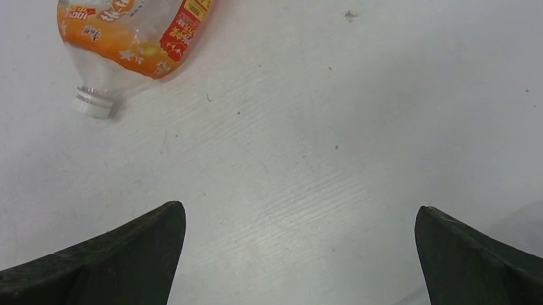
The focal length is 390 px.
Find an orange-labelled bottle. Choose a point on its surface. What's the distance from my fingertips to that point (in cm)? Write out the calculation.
Where the fingertips would meet: pixel (300, 214), depth ~ 14.9 cm
Orange-labelled bottle: pixel (143, 3), depth ~ 32.1 cm
Forward = object depth - fingertip depth = 32.1 - 14.9 = 17.2 cm
Right of the fingertips ~ -13.4 cm
Down from the fingertips ~ -15.3 cm
Distance = sqrt(forward**2 + right**2 + down**2) = sqrt(17.2**2 + (-13.4)**2 + (-15.3)**2) = 26.6 cm
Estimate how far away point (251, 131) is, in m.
0.336
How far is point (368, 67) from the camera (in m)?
0.323
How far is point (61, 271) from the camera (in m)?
0.078
